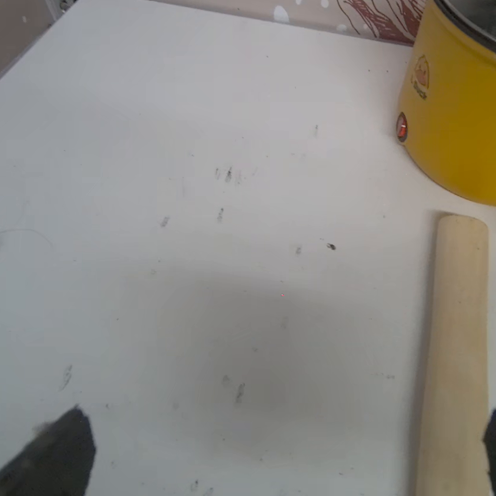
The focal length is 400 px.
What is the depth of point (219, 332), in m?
0.24
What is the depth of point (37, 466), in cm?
7.6
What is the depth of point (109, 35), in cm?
41.6
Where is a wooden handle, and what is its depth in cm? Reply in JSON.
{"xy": [451, 485], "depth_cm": 18.9}
